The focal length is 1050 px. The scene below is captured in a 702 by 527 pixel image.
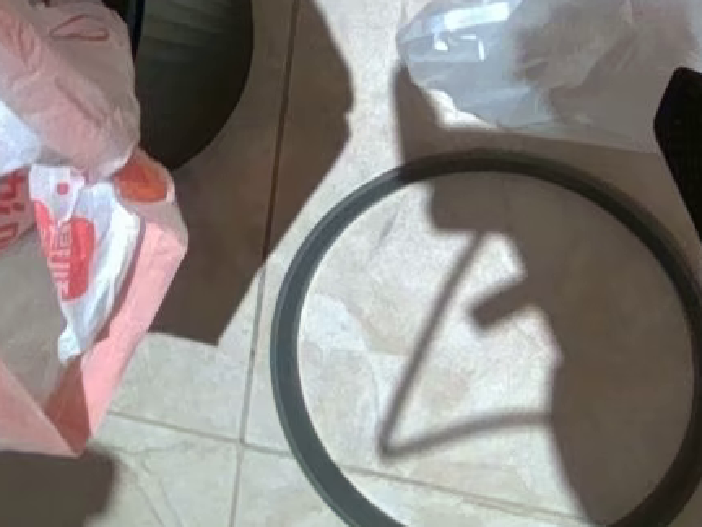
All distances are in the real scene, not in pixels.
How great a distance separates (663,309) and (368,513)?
0.686 feet

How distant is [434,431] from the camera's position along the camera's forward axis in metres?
0.650

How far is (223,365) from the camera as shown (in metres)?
0.675

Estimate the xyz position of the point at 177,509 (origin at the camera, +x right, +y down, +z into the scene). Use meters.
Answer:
(-0.115, 0.159, 0.693)

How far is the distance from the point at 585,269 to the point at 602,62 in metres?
0.177

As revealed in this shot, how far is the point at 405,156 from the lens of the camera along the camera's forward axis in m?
0.631

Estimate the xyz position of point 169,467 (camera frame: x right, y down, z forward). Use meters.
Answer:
(-0.121, 0.132, 0.692)

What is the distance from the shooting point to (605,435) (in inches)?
24.76

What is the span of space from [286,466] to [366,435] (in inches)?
2.20

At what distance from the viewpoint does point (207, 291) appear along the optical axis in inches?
26.38

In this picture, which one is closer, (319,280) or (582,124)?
(582,124)

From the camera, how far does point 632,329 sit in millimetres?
618

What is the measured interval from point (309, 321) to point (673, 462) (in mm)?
215

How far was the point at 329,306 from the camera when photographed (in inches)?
25.69

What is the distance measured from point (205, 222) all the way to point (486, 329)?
0.602ft

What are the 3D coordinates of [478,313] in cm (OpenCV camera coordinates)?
(7.0, 2.8, 63.4)

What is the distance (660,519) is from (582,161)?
0.201 m

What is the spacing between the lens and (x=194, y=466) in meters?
0.688

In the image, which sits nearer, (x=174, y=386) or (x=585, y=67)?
(x=585, y=67)

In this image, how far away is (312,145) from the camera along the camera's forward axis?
0.641m

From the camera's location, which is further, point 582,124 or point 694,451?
point 694,451
